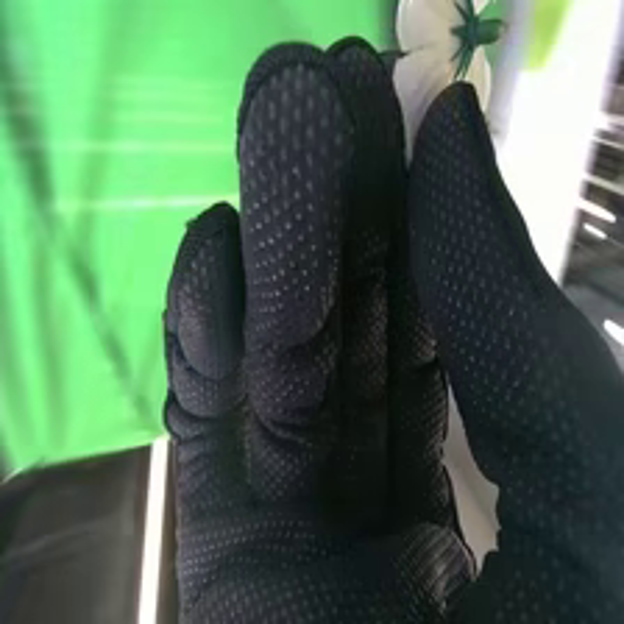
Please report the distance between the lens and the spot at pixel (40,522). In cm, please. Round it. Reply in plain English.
The spot at pixel (40,522) appears at a camera distance of 201 cm.
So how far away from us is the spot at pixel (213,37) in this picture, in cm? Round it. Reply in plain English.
The spot at pixel (213,37) lies at roughly 97 cm from the camera.
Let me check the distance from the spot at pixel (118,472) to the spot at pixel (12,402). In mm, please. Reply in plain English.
The distance separating the spot at pixel (118,472) and the spot at pixel (12,402) is roughly 1100 mm.
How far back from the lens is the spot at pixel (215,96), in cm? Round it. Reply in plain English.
The depth of the spot at pixel (215,96) is 102 cm.
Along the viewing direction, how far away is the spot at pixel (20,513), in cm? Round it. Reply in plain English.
From where the picture was taken, the spot at pixel (20,513) is about 206 cm away.
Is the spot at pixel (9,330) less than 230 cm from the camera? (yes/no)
yes
